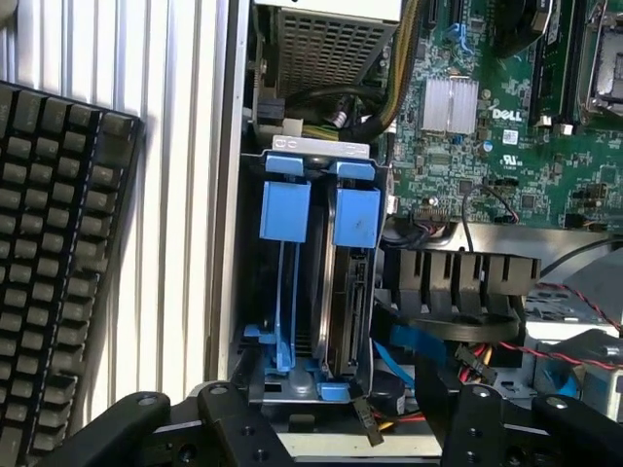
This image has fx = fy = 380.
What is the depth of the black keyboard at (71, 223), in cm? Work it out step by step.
True size ~ 24.3 cm
Opposite edges: (71, 100), (71, 409)
Apparent size = 409 - 100 = 309 px
Distance = focal length * true size / apparent size = 380 * 24.3 / 309 = 29.9 cm
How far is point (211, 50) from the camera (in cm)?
31.8
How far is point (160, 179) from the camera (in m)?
0.323
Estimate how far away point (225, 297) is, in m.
0.162
